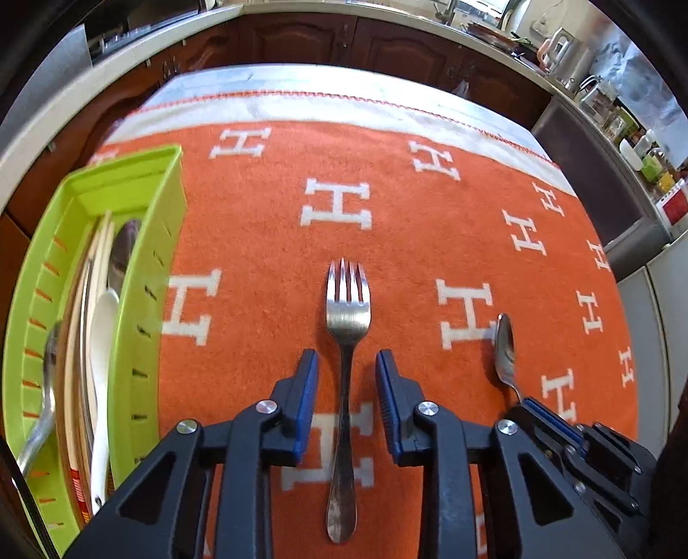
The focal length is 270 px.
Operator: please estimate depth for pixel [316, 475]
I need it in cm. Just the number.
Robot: 10.6
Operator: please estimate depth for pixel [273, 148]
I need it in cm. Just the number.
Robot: 19.0
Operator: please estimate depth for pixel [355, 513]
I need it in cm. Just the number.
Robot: 9.7
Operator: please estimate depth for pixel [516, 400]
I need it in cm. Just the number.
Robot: 13.5
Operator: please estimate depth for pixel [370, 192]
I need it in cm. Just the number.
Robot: 18.3
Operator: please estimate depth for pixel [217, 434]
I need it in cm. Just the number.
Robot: 6.9
